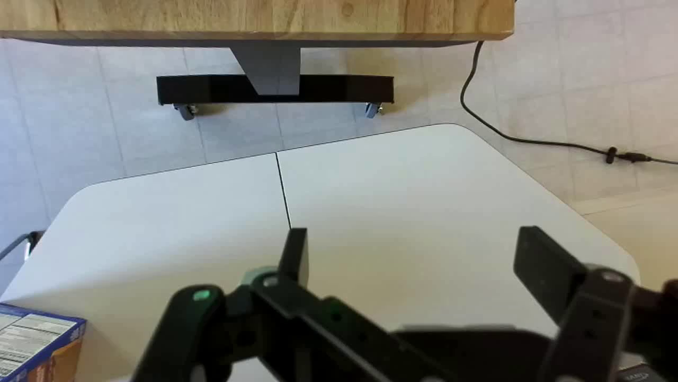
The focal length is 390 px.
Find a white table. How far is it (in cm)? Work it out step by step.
Position in the image: (455, 201)
Opposite edges: (11, 281), (587, 220)
Apparent span = sqrt((587 - 11)**2 + (281 - 220)**2) = 579 px
Physical span ~ 70.4 cm
Depth = focal length * physical span / apparent span = 390 * 70.4 / 579 = 47.4 cm
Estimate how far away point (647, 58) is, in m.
1.47
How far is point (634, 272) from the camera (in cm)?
52.5
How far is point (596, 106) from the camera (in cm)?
146.8
